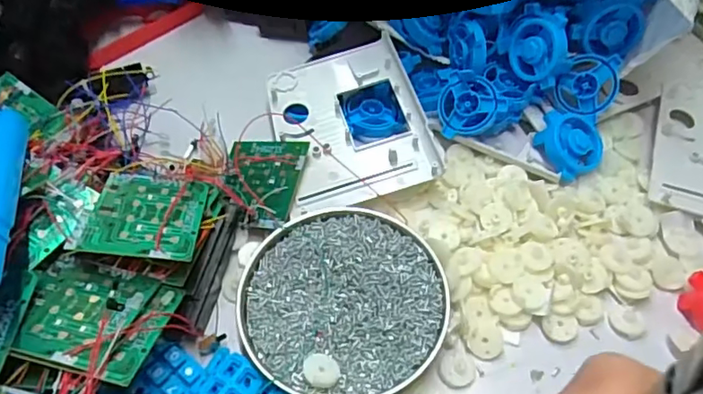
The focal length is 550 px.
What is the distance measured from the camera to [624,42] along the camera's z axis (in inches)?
17.54

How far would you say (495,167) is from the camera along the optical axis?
443 mm

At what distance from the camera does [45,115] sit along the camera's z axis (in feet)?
1.363

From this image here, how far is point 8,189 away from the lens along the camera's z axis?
0.321 m

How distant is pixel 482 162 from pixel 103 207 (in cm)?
28.4

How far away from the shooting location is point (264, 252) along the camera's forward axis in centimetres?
38.8

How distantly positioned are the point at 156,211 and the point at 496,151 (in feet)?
0.865

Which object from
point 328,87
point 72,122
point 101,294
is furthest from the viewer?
point 328,87

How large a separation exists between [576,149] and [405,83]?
0.143 meters

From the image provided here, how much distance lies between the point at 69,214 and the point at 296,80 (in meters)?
0.209

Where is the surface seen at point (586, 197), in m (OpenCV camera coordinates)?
(0.180, 0.000, 0.424)

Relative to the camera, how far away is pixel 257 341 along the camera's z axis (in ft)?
1.167

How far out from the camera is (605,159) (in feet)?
1.462

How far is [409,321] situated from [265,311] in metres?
0.096

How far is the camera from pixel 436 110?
1.496ft

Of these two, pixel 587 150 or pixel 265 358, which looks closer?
pixel 265 358

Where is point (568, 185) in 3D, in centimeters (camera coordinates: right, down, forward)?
(16.7, -0.9, 42.3)

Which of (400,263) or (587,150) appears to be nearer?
(400,263)

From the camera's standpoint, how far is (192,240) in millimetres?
352

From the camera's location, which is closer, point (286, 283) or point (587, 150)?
point (286, 283)

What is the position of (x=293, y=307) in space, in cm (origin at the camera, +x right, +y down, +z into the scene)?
(-3.9, 7.5, 37.5)

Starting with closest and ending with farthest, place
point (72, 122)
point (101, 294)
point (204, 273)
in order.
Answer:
point (101, 294) < point (204, 273) < point (72, 122)

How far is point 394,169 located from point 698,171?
0.777ft
